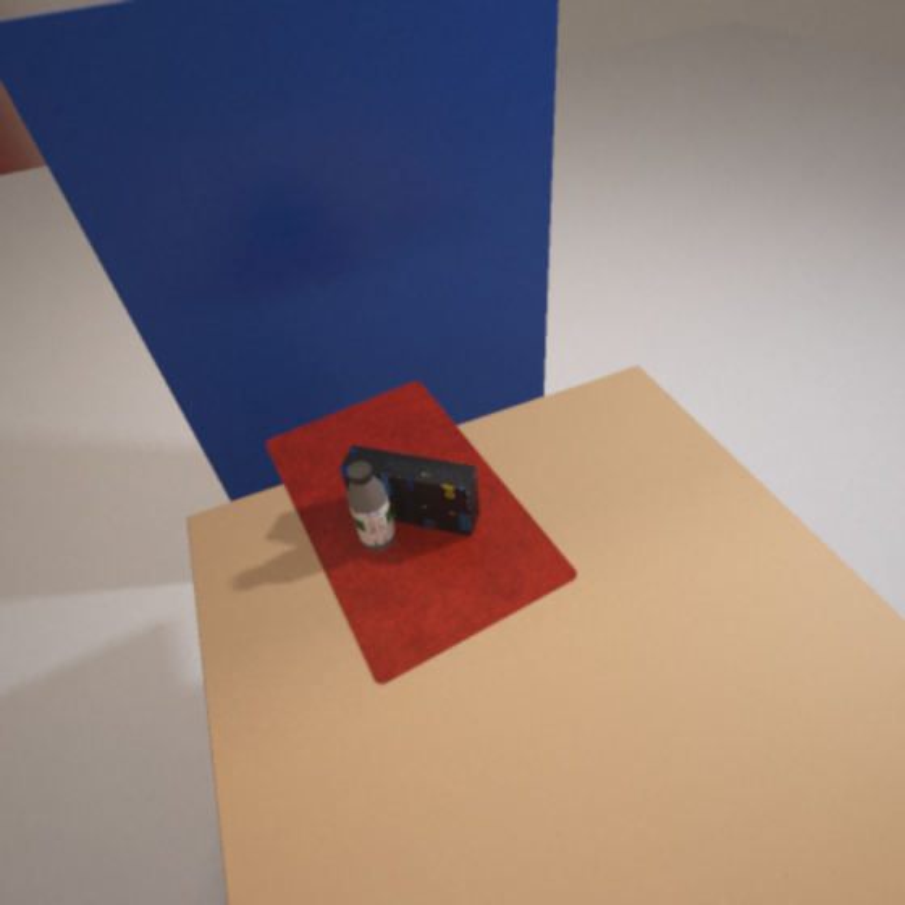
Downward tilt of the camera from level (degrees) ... 46
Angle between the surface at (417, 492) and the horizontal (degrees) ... 90
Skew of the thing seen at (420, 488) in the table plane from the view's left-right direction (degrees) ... 17
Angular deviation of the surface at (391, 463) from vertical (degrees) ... 90
